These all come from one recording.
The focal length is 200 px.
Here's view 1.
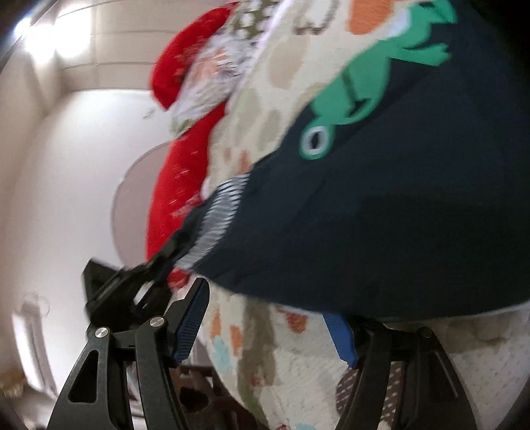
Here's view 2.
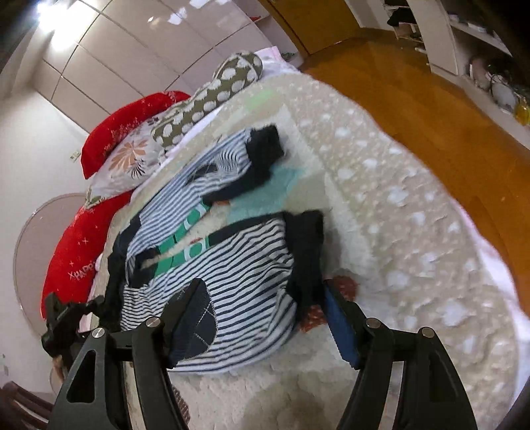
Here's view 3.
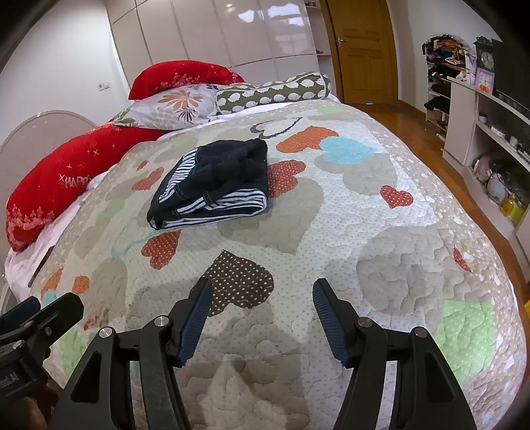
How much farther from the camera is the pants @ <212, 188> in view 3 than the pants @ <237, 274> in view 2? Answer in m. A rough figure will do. 0.06 m
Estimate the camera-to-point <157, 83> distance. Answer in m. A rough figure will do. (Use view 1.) around 0.54 m
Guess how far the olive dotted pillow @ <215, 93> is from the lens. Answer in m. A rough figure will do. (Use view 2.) around 0.47 m
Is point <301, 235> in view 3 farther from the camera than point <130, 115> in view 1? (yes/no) no
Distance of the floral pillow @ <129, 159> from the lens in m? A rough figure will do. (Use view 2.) around 0.61 m
